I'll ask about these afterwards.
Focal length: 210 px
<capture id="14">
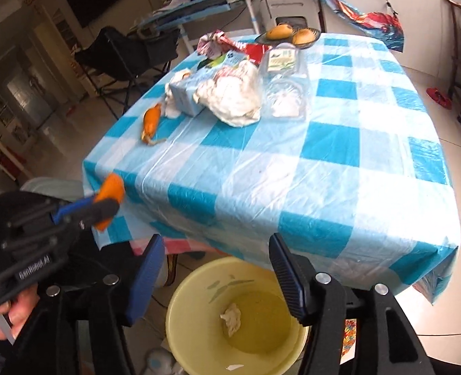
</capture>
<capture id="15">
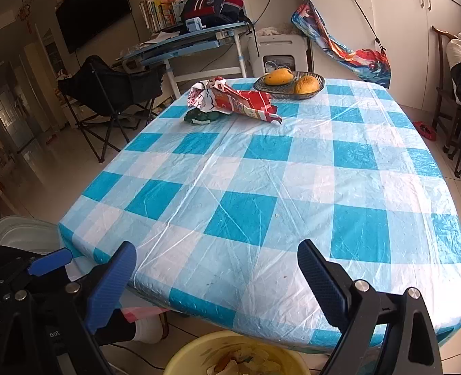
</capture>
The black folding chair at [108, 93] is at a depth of 84 cm.
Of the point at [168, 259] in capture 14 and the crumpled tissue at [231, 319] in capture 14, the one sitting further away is the point at [168, 259] in capture 14.
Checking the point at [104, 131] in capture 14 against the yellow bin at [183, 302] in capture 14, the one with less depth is the yellow bin at [183, 302] in capture 14.
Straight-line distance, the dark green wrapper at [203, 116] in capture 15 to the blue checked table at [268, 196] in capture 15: 19 cm.
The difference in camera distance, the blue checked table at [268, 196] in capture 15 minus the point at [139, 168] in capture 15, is -8 cm.
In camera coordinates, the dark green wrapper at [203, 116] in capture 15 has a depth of 33 cm.
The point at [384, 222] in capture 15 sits 15 cm from the camera.
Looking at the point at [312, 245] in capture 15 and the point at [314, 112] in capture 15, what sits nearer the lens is the point at [312, 245] in capture 15.
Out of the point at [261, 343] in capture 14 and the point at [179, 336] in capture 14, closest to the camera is the point at [179, 336] in capture 14.
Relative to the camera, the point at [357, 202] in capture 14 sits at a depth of 13 cm.
